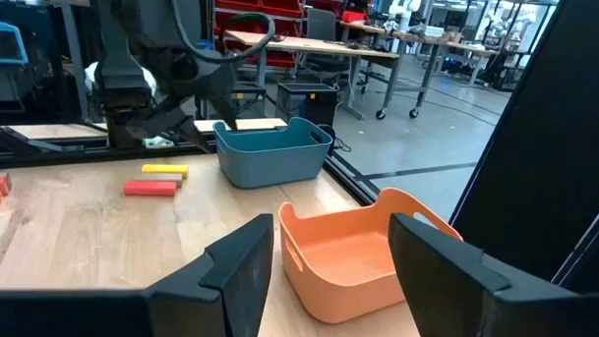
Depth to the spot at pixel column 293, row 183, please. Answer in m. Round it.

The distance between the lens and the spot at pixel column 293, row 183 is 0.6 m.

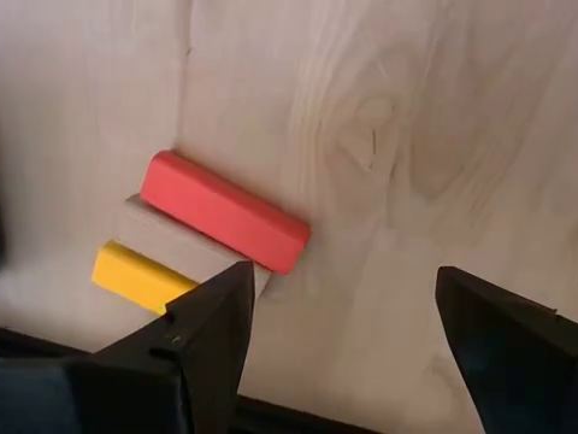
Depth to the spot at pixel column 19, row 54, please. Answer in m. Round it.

The distance between the lens and the spot at pixel column 19, row 54 is 0.2 m.

